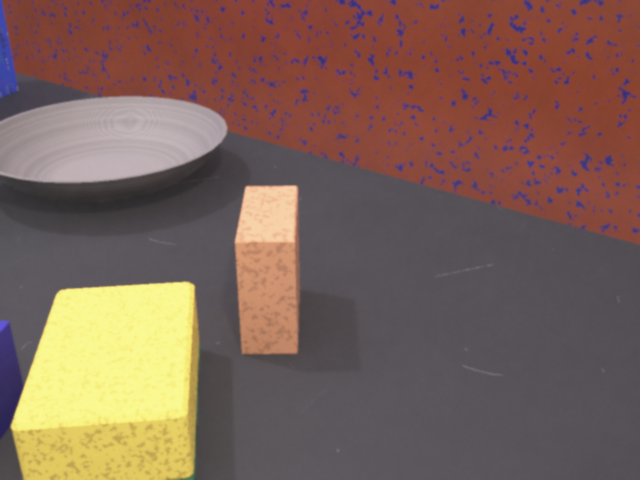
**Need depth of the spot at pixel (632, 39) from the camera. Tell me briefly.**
Roughly 60.3 centimeters from the viewpoint.

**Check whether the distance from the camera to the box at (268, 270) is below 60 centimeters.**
Yes

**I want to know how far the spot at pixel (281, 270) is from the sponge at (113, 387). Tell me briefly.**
approx 10.3 centimeters

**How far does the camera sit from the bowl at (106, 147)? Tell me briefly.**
It's roughly 66.4 centimeters from the lens.

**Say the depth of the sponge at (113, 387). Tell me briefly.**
The sponge at (113, 387) sits about 32.5 centimeters away.

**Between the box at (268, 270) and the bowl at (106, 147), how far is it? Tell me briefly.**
~32.6 centimeters

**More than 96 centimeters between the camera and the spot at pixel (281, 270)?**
No

